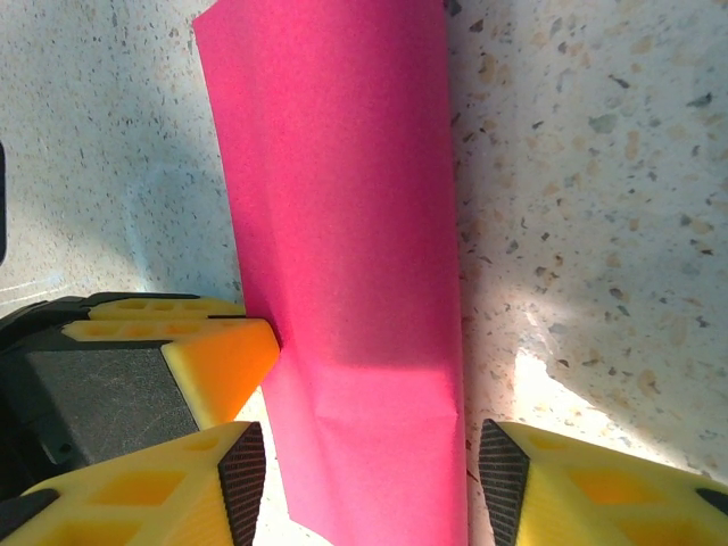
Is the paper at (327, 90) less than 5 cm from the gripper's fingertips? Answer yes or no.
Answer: No
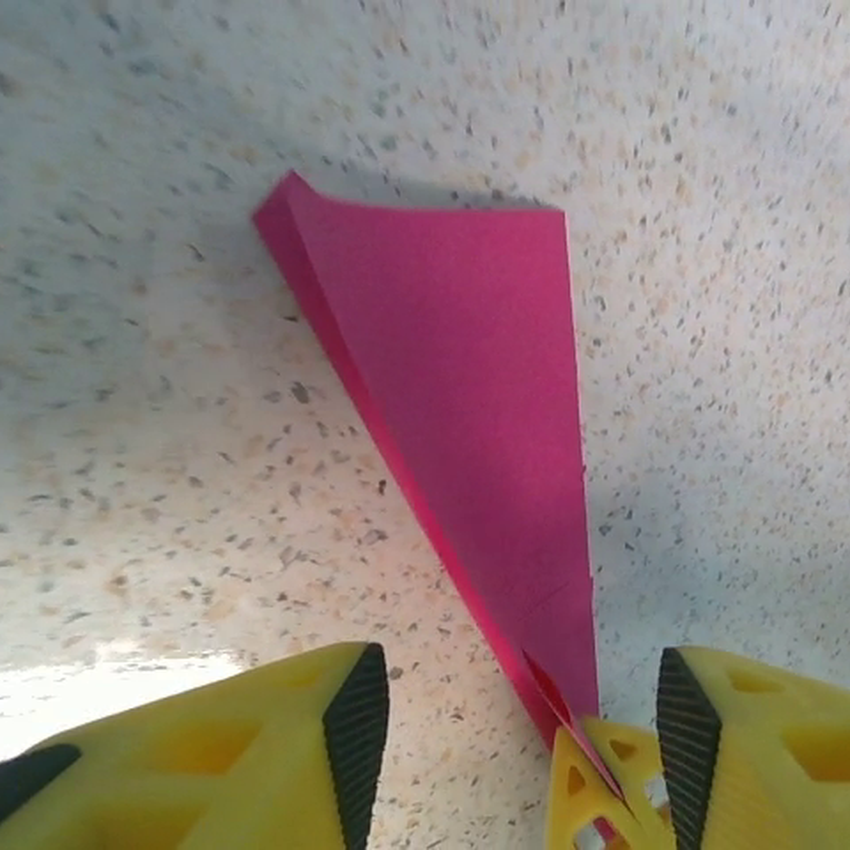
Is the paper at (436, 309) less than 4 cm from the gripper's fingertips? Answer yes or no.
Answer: No
